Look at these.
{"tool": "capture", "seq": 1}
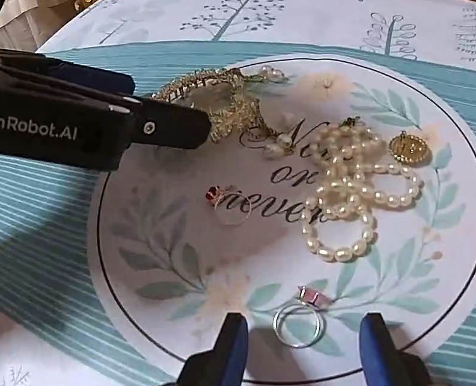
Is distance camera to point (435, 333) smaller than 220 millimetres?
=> Yes.
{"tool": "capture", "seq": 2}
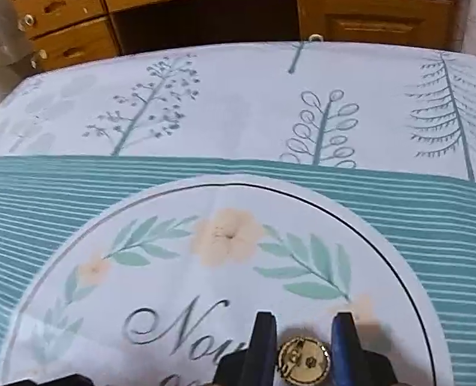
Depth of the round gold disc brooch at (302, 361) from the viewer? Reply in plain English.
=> Roughly 114 millimetres.
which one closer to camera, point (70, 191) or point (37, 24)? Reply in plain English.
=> The nearer one is point (70, 191).
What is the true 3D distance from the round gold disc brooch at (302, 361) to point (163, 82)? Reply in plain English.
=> Somewhere around 231 millimetres.
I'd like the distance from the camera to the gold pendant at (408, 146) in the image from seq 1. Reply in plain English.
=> 162 millimetres.
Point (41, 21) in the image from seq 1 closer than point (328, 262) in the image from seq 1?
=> No.
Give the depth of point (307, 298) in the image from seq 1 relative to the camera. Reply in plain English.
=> The depth is 131 millimetres.
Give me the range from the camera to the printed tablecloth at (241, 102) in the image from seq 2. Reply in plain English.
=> Roughly 232 millimetres from the viewpoint.
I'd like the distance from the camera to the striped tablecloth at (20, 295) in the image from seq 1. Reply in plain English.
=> Looks like 160 millimetres.
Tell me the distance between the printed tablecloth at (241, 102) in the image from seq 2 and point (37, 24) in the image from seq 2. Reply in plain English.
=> Roughly 1006 millimetres.
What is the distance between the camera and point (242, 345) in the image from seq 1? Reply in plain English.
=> Roughly 110 millimetres.
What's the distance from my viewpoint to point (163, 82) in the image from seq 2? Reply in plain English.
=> Maybe 276 millimetres.
